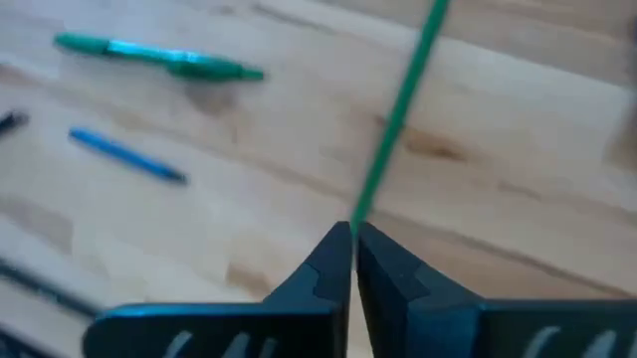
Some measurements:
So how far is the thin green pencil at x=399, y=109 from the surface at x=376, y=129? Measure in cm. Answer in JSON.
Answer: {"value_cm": 1.5}
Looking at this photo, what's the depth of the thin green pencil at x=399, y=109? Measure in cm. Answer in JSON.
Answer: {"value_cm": 16.6}
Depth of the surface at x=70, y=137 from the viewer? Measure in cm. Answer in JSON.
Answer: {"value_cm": 22.2}
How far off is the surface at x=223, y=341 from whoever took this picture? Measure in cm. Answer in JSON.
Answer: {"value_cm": 3.6}
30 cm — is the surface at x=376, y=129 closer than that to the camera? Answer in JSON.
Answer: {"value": true}
